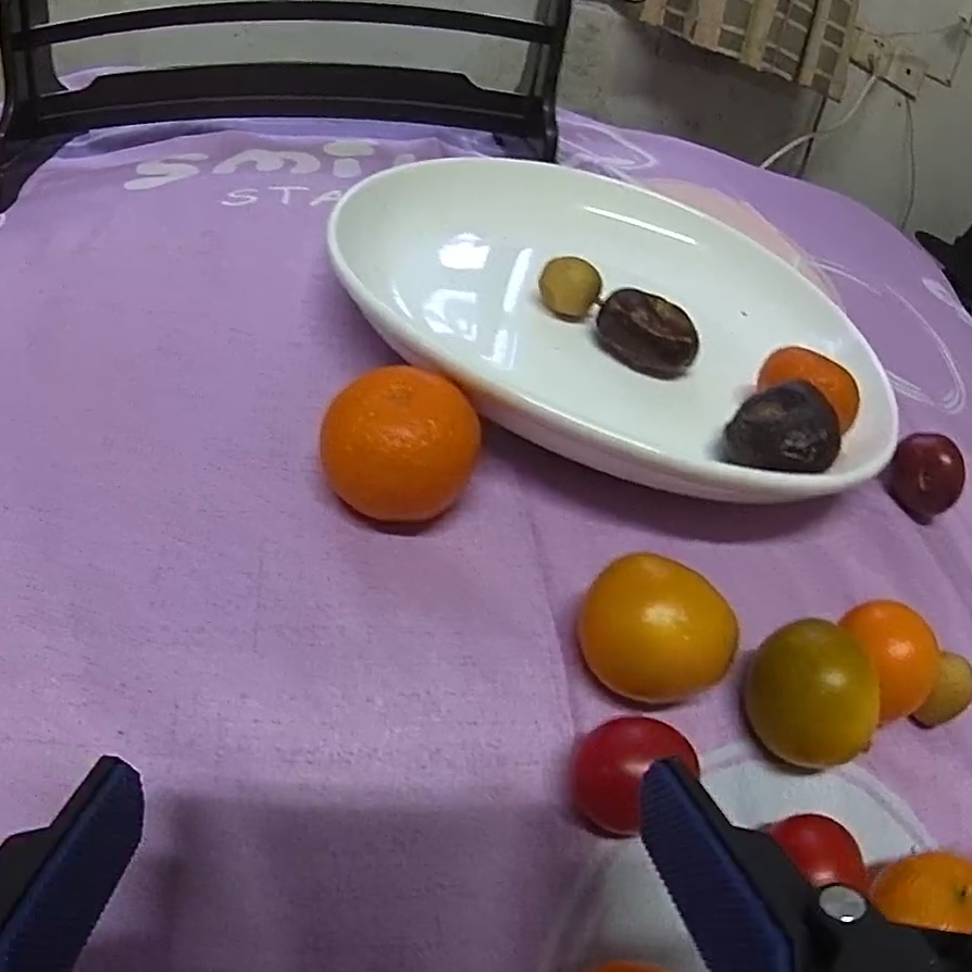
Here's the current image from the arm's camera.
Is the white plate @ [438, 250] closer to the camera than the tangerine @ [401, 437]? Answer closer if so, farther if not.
Farther

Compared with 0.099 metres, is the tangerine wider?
No

